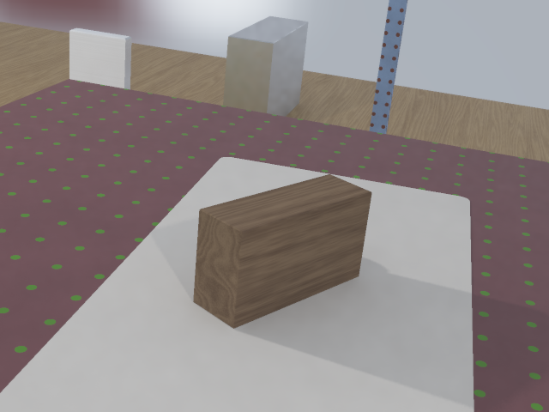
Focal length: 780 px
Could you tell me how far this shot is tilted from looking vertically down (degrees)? 67
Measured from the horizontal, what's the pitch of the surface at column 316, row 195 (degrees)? 0
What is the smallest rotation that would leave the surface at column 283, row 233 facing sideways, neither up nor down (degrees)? 0
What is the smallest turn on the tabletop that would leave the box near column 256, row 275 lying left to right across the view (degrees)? 44
